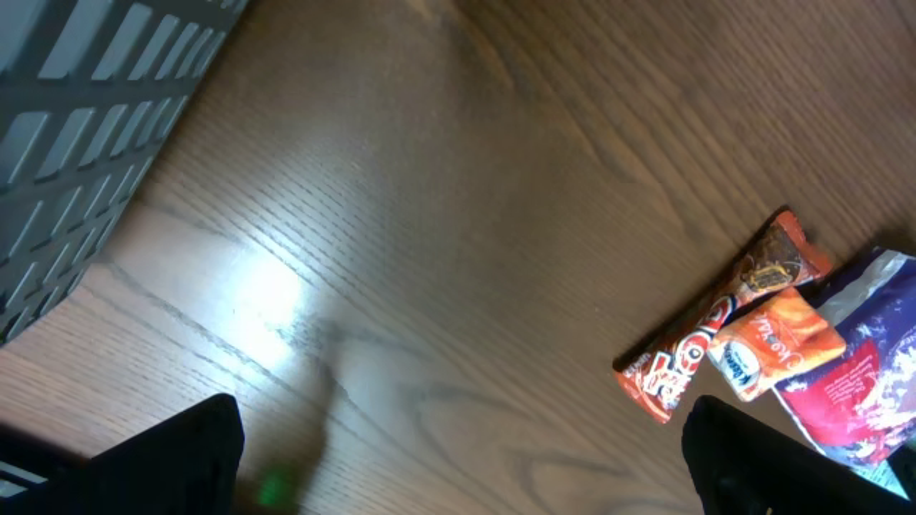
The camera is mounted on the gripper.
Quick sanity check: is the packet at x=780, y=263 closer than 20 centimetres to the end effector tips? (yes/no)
no
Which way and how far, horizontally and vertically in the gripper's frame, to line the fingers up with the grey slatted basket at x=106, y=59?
left 10.4 centimetres, then up 6.5 centimetres
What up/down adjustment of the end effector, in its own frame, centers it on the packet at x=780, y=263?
down 7.4 centimetres
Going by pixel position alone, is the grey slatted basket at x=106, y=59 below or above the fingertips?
above
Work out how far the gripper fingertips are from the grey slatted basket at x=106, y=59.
14.5 centimetres
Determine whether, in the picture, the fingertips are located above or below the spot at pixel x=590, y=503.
above
